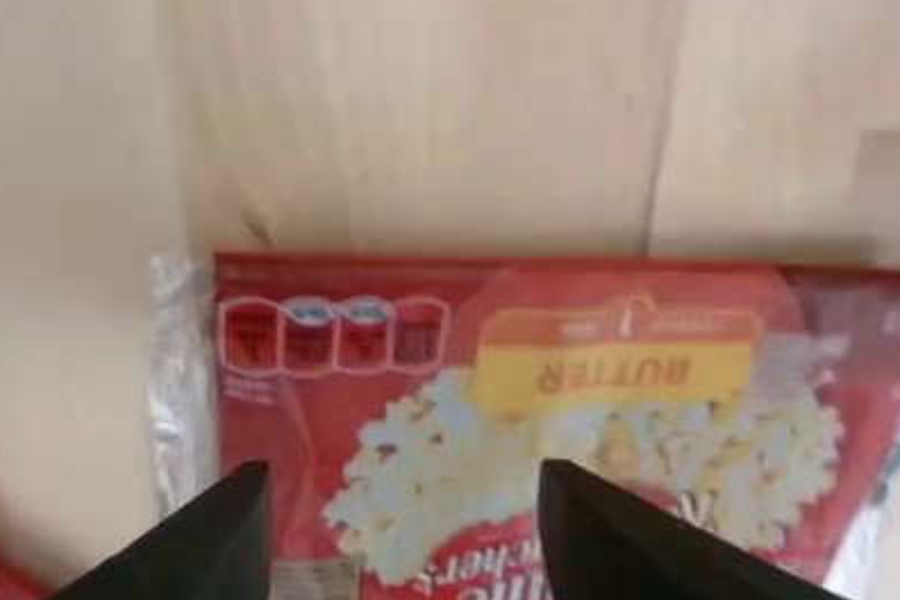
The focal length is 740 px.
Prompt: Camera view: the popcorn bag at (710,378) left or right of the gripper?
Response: Should be right.

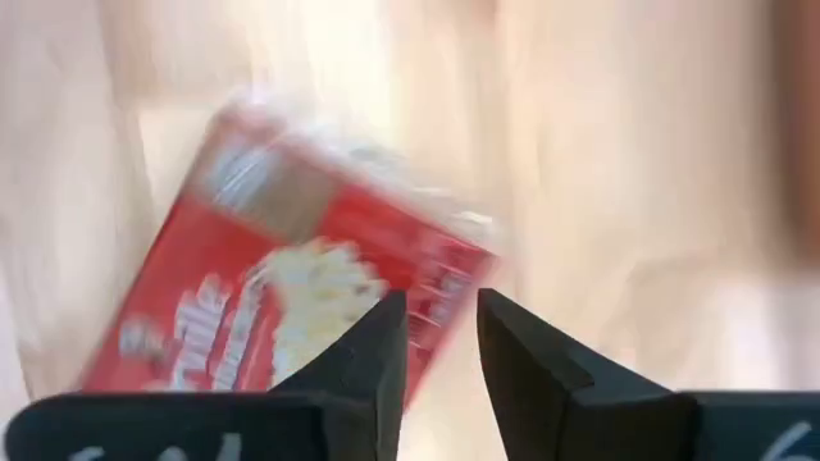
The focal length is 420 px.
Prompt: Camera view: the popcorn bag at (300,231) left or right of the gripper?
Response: Should be left.

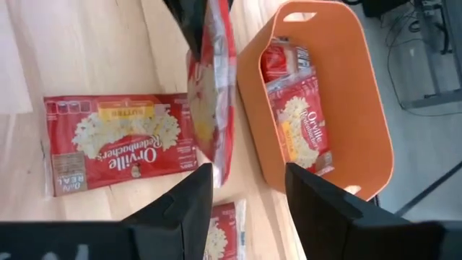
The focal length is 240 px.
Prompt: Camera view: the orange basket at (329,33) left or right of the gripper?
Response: Should be right.

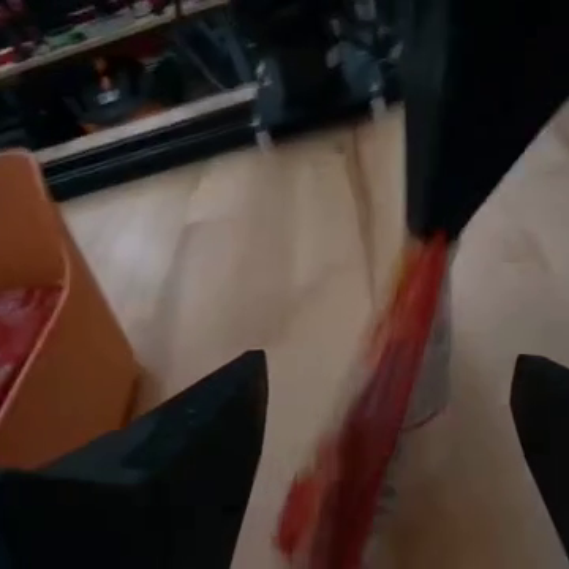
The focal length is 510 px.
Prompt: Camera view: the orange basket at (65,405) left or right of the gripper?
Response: Should be left.

